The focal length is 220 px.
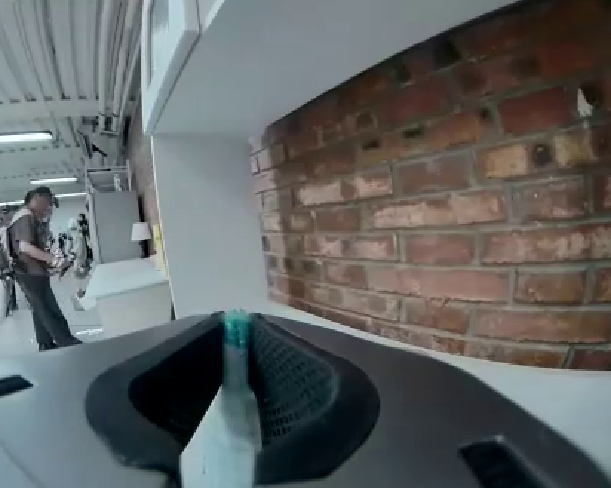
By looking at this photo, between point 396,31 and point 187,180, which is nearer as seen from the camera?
point 396,31

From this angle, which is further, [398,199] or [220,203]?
[220,203]

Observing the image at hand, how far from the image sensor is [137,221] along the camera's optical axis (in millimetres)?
2050

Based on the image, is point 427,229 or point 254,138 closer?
point 427,229

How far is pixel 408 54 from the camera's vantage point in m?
0.295

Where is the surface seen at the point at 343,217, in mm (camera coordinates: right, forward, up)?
(79, 471, 54)

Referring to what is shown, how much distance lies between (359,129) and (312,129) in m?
0.116

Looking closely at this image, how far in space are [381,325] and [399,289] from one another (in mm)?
88

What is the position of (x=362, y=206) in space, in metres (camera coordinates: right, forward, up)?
(0.111, 0.436, 0.069)

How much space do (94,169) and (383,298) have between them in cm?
356.2

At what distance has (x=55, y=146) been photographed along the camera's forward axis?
2.052 m

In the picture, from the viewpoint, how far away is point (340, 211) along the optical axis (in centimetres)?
47.1

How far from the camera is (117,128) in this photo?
2226mm

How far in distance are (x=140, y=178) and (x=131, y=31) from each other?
64.70 inches

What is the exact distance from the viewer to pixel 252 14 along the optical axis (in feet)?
0.469

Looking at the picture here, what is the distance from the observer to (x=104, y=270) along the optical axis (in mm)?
1392

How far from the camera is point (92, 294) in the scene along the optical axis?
0.856 m
